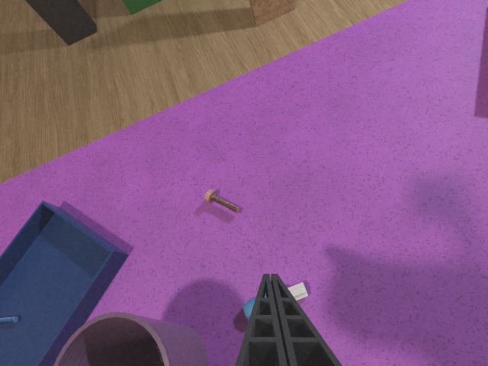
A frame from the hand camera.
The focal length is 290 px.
How far from the camera would you say the spot at pixel [132, 231] is in cm? Answer in a sentence.

It's 31.6 centimetres away.

What's the move from fingertips to the bolt at [8, 319], per gripper axis in cm? Answer in a sentence.

The fingertips need to go 25.7 centimetres to the left, 11.4 centimetres down and 12.1 centimetres forward.

Is the tray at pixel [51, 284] less than 50 centimetres from the gripper's fingertips?

Yes.

would 8.7 centimetres of forward travel leave the gripper short of the bolt at [213, 197]

Yes.

What left-right shift would put the TCP in line with the bolt at [213, 197] in cm? Tell me briefly.

Roughly 4.6 centimetres to the left.

Along the line the hand is pointing, how far ahead of the fingertips does the spot at pixel [59, 262] lie in cm? Tell me briefly.

About 15.2 centimetres along the axis.

